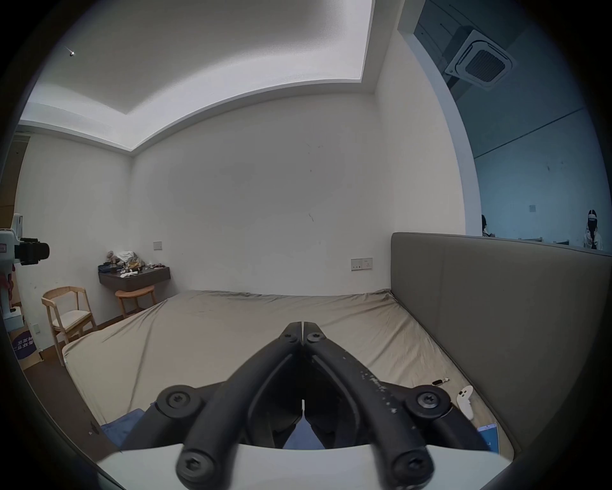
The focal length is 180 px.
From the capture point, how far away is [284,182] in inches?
56.79

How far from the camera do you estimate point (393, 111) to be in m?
1.005

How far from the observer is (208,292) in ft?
5.161

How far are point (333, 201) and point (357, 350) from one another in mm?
1083

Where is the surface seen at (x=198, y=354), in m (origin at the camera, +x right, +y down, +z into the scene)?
(-0.514, 0.522, 0.661)

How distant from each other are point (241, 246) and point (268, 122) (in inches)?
46.50

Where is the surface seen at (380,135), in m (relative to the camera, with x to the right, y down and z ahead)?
(0.654, -0.965, 1.312)

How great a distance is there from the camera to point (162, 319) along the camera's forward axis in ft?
3.089

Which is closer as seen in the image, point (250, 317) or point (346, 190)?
point (250, 317)

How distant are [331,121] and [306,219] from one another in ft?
3.025

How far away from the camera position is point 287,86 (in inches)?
48.26

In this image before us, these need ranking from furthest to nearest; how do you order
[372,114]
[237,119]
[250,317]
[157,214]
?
[157,214] → [237,119] → [372,114] → [250,317]

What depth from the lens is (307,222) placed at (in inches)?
56.94

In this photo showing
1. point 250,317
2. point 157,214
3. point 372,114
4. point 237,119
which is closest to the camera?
point 250,317

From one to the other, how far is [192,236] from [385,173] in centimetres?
189.7

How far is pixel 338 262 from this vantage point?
144.1cm

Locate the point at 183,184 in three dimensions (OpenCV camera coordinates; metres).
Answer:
(-1.308, -0.645, 1.567)

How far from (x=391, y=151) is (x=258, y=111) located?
4.239 feet

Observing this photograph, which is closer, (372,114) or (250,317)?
(250,317)

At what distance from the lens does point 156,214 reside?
164.4 cm

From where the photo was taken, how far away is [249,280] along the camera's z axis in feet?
5.067

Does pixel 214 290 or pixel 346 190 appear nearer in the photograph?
pixel 346 190

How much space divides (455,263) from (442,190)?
362mm
